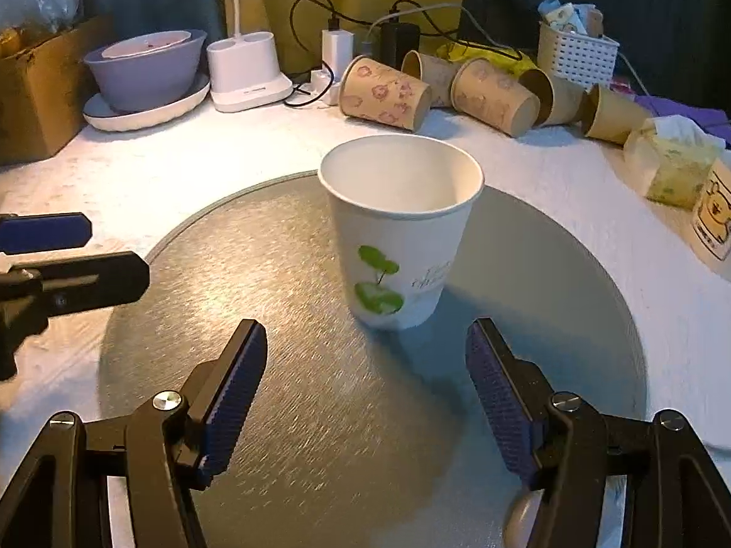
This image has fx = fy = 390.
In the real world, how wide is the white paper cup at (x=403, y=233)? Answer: Looks like 5.8cm.
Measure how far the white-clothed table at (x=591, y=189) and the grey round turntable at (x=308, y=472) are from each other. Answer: About 33.0cm apart.
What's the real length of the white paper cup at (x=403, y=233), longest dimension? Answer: Around 9.4cm, longest side.
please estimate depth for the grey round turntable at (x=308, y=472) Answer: Close to 13.5cm.
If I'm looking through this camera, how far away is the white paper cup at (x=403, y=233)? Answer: 14.9cm or so.
